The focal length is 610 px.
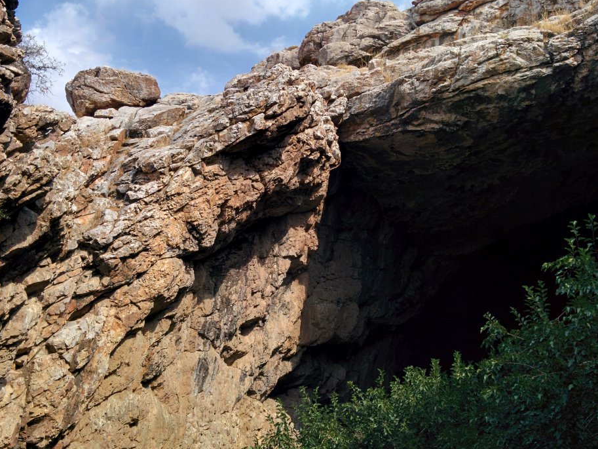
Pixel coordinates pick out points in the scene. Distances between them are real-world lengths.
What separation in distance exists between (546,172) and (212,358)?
8613 millimetres

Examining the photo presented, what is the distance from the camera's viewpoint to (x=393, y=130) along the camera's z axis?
499 inches

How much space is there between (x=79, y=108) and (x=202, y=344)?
590 centimetres

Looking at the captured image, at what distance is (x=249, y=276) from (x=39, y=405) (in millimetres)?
4977

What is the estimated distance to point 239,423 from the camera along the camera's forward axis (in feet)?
39.4

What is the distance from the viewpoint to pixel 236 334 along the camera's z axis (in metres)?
12.2

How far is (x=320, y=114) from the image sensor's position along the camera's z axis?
1215 cm

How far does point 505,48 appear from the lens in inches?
450

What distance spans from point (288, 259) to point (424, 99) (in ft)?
14.0

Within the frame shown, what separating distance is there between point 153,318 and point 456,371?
5.20 meters

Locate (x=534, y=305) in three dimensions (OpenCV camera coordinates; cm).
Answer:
(334, 114, 869)

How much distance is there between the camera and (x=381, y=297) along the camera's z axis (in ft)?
52.3

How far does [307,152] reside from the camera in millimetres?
11855

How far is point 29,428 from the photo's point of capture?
815 cm

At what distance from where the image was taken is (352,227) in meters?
15.1

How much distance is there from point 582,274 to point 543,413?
1.79 m

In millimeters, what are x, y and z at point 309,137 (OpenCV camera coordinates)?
(201, -1665, 11788)

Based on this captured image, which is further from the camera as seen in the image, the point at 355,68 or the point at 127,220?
the point at 355,68

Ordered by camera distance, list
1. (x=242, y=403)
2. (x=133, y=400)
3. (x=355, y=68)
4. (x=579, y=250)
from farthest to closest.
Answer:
(x=355, y=68) → (x=242, y=403) → (x=133, y=400) → (x=579, y=250)

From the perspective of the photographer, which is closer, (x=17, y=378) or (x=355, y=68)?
(x=17, y=378)

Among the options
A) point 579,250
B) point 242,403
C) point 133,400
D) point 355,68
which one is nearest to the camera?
point 579,250

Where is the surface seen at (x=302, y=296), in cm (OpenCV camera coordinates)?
(7, 163, 1378)
